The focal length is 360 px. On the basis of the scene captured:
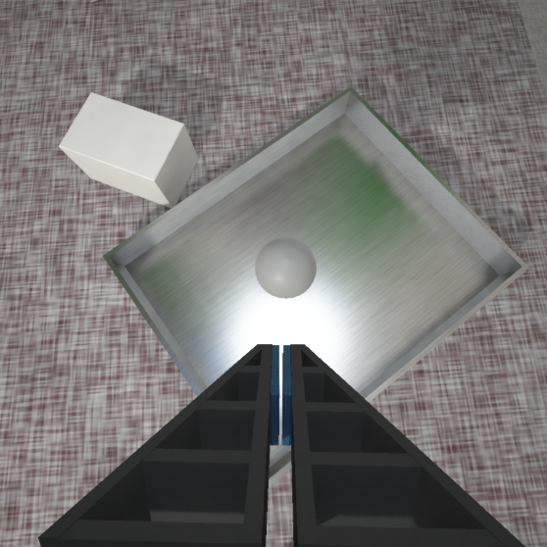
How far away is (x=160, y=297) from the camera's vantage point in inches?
9.89

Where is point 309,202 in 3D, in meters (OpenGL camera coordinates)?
(0.026, 0.052, -0.266)

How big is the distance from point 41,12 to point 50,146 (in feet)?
0.451

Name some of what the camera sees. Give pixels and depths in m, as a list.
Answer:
- ball (285, 268): 0.214 m
- box (131, 149): 0.234 m
- tray (360, 240): 0.258 m

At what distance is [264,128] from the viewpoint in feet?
0.937

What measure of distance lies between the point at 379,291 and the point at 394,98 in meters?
0.160

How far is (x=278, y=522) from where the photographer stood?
21.9 cm

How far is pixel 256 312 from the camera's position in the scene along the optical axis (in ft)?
0.811

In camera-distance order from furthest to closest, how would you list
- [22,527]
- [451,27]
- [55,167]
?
[451,27] → [55,167] → [22,527]

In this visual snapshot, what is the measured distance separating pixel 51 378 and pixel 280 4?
35.1cm

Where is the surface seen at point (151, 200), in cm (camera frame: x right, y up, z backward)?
(-9.2, 5.5, -27.0)

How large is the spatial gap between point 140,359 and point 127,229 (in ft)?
0.311

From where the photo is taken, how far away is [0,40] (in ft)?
1.024

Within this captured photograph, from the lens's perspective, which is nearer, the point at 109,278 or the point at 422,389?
the point at 422,389

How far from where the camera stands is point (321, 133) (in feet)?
0.919

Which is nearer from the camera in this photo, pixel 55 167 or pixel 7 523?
pixel 7 523

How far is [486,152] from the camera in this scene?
10.89 inches

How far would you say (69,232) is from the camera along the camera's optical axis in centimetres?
26.8
